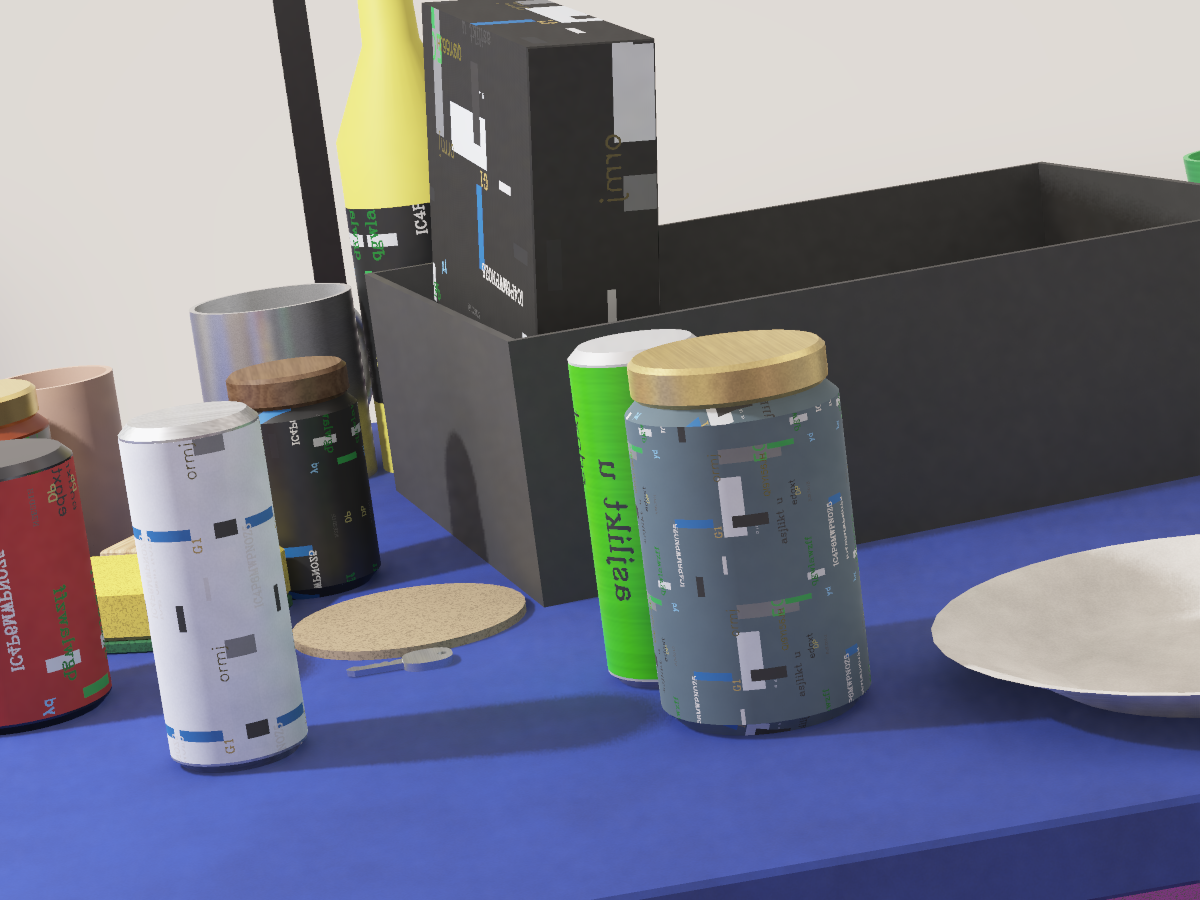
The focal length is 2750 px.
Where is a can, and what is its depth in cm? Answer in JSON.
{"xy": [213, 585], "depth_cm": 101.8}
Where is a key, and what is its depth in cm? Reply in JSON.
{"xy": [409, 662], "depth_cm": 114.2}
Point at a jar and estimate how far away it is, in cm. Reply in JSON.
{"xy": [314, 471], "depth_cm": 126.8}
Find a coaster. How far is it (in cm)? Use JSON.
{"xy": [409, 621], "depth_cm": 120.5}
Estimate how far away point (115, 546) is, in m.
1.35
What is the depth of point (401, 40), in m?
1.50
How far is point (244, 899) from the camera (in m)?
0.90
